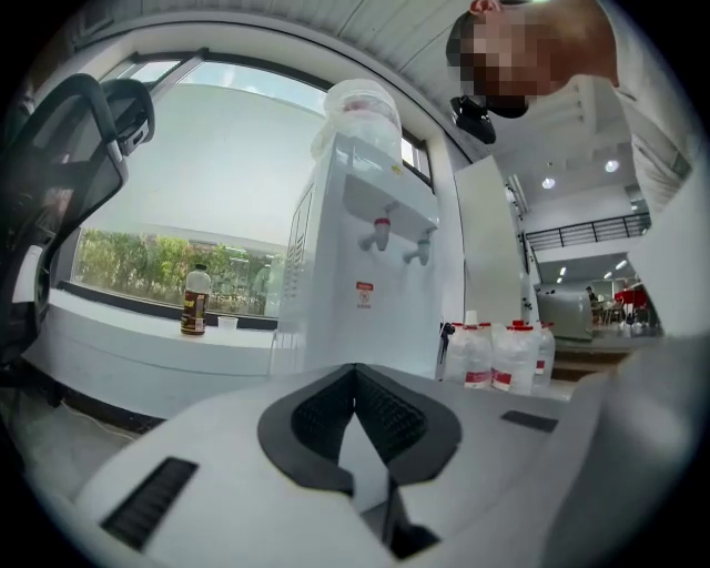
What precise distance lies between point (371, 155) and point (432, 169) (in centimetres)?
185.3

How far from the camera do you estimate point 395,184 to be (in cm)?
28.4

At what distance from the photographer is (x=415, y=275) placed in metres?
0.349

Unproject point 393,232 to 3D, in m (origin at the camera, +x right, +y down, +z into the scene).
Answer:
(0.074, -0.103, 0.323)

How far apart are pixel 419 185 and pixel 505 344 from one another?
35.65 inches

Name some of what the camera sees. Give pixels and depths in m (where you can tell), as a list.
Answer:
- whole dispenser [366, 266]: 0.281 m
- dark bottle [196, 303]

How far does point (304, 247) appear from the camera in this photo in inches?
10.42

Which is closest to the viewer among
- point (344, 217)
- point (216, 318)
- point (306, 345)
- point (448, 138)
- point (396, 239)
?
point (306, 345)

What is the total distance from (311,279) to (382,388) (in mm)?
160

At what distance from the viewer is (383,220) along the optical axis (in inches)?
9.54

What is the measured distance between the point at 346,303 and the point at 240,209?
87.0 centimetres

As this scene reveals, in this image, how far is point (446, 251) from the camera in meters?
1.355

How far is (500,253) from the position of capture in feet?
3.174

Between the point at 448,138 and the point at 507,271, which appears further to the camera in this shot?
the point at 448,138

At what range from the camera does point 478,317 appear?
3.463 ft

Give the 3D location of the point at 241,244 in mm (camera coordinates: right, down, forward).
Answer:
(-581, -199, 737)

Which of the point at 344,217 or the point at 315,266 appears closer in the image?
the point at 315,266

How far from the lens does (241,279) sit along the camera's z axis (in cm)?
76.0
